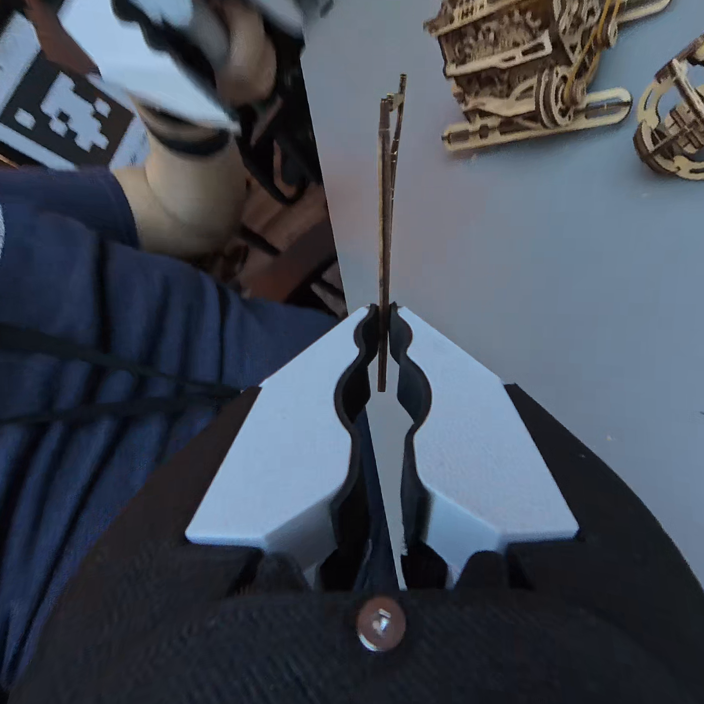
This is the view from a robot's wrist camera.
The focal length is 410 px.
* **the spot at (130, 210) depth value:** 42 cm.
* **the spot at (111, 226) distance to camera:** 41 cm.
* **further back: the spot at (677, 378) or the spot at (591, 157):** The spot at (591, 157).
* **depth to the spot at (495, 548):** 6 cm.
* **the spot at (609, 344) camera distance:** 18 cm.
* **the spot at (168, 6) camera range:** 18 cm.
